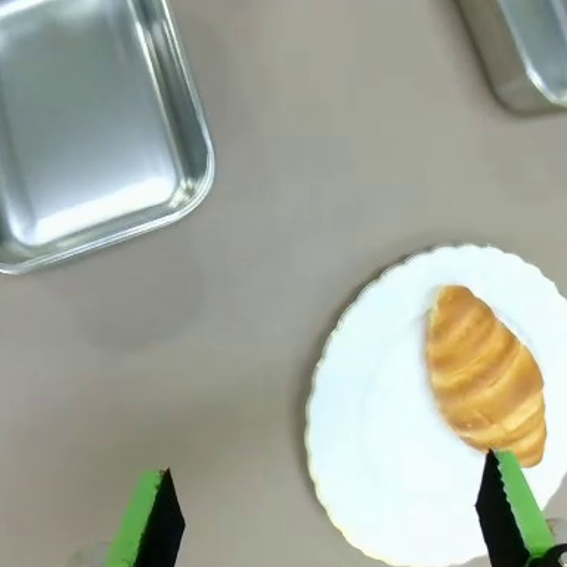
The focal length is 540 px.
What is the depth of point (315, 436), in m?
0.313
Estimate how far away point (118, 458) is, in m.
0.298
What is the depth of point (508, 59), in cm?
29.8
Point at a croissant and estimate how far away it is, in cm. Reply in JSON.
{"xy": [486, 374], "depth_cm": 30.7}
